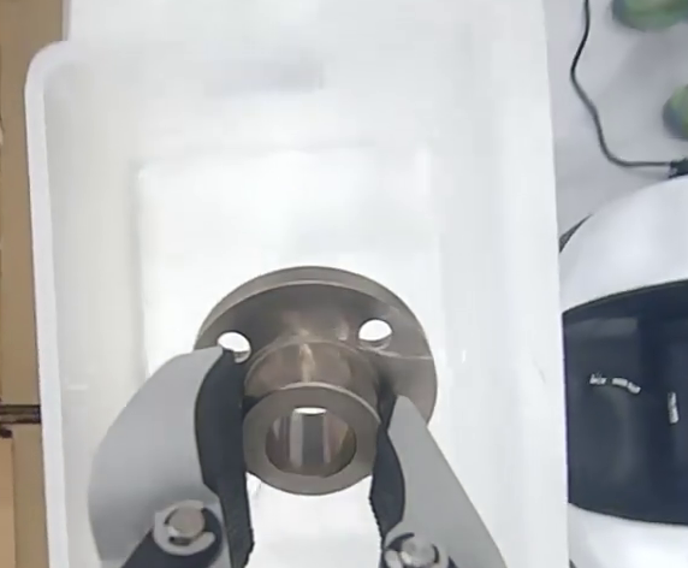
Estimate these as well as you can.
Operator: How much further away from here is the spot at x=516, y=261 than the spot at x=153, y=81 in millimetres? No need to be exact. Just the number.
Robot: 52
Operator: Between the spot at x=401, y=21 and the spot at x=516, y=261, how far is it in millimetres? No need to be exact. Just the number.
Robot: 156
Operator: Say whether the spot at x=53, y=403 is located less than 370 mm from the camera that shot this.
Robot: yes
Operator: From the spot at x=75, y=88, how far is the spot at x=469, y=538 in millimetres? No need to be exact. Just the number.
Robot: 267
Operator: Can you tell if the spot at x=75, y=88 is more than 600 mm away from the camera?
Robot: no
